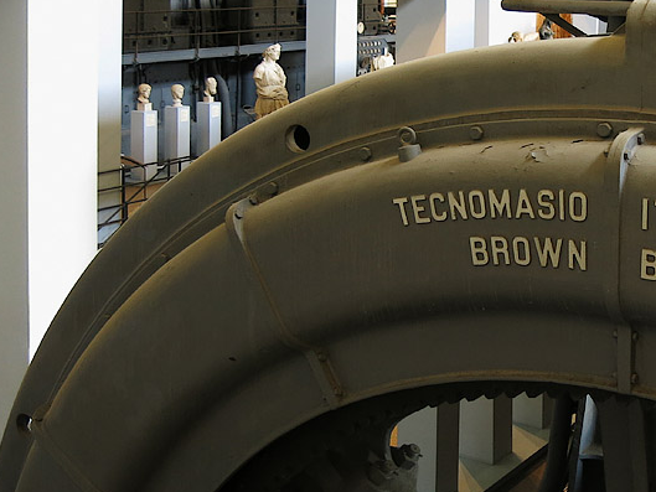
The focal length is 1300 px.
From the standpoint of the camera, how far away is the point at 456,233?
206 cm

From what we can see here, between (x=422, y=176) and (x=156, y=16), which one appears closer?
(x=422, y=176)

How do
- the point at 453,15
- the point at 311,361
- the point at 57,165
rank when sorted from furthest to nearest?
1. the point at 453,15
2. the point at 57,165
3. the point at 311,361

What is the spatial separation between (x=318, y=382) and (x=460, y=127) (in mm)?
515

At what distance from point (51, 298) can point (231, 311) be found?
240 inches

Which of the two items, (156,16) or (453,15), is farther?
(156,16)

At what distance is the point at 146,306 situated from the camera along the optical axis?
96.9 inches

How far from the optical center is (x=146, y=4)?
19.7 metres

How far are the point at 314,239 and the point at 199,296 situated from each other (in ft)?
0.93

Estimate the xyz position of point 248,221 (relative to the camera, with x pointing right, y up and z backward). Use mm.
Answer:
(-142, 45, -2326)

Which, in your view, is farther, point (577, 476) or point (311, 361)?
point (577, 476)

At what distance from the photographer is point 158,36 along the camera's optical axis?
19877 millimetres

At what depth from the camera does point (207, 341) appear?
7.76ft

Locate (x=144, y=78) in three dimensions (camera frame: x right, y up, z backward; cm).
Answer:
(-285, 261, -2023)

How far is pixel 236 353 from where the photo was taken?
233 centimetres

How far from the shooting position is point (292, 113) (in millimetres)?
2372

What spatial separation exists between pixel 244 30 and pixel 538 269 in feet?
65.1

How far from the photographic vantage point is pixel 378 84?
7.42 feet

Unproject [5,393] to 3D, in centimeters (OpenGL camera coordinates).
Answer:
(-206, -94, -833)

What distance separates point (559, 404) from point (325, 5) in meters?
10.1

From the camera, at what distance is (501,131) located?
2.10m

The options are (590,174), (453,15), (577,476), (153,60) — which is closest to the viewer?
(590,174)

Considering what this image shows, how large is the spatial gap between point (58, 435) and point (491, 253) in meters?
1.08
